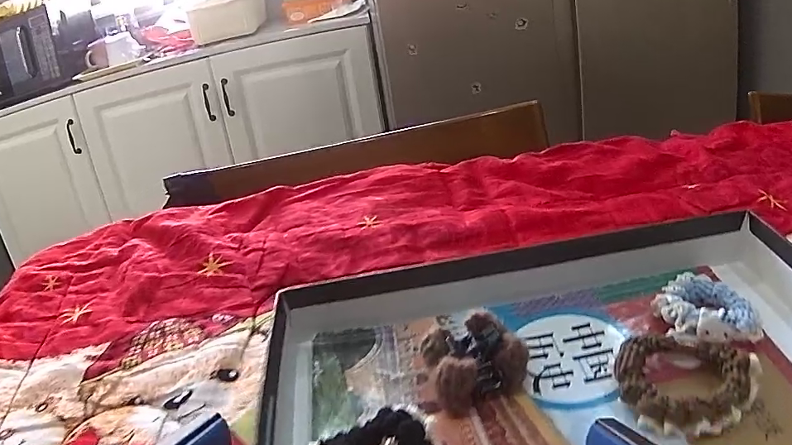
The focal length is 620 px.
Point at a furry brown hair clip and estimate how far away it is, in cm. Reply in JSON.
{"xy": [483, 361], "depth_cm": 30.9}
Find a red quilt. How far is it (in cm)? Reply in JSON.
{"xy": [124, 327], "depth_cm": 42.4}
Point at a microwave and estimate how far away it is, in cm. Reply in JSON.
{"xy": [14, 59], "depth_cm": 151.5}
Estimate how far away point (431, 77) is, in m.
1.362
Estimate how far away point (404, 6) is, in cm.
127.5
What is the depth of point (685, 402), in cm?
27.3
